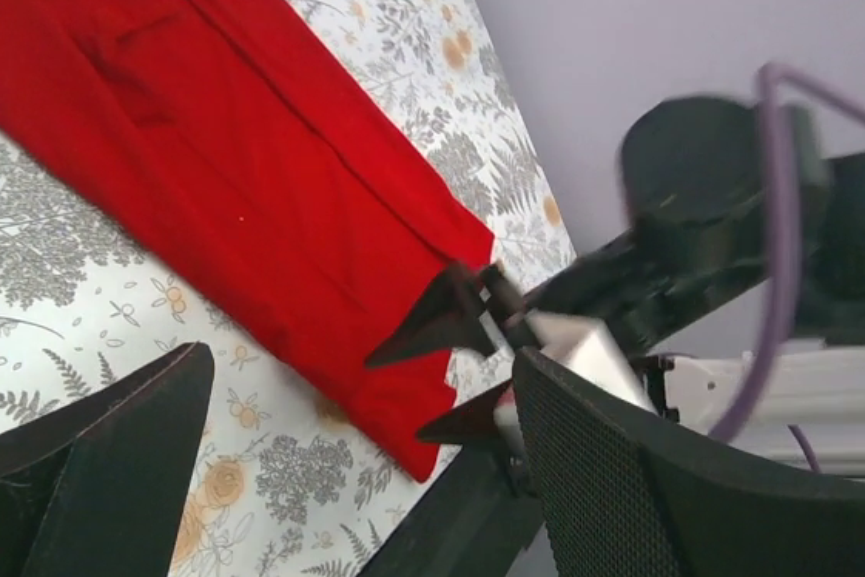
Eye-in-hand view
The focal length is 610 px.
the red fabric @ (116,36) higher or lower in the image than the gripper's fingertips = higher
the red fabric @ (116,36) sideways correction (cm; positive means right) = -15.2
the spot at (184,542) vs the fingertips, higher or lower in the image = lower
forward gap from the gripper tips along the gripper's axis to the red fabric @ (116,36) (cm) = 27.0
